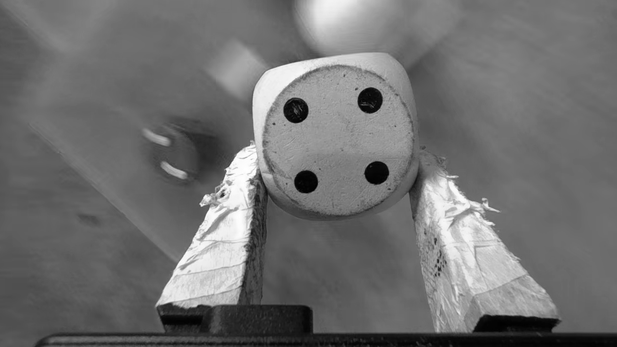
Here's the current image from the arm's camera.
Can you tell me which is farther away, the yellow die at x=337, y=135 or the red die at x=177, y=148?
red die
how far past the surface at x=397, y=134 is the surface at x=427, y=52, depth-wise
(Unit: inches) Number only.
6.5
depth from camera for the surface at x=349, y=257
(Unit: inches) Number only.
12.5
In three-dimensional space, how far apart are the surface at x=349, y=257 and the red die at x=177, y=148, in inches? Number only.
7.6
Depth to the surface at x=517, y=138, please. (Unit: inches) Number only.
10.7
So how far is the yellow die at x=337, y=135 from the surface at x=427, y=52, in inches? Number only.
8.3
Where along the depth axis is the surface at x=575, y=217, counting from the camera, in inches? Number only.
10.8
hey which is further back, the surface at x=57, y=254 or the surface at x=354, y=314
surface at x=57, y=254
